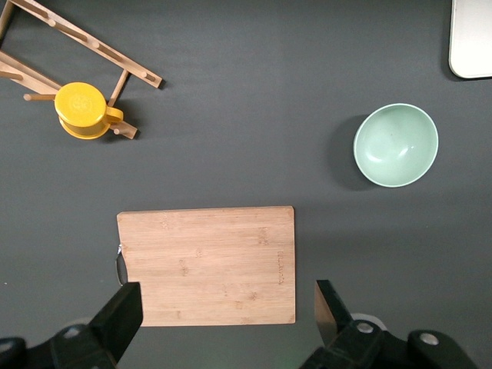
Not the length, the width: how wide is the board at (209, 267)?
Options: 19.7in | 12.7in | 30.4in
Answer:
12.7in
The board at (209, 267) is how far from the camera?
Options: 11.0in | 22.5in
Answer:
22.5in
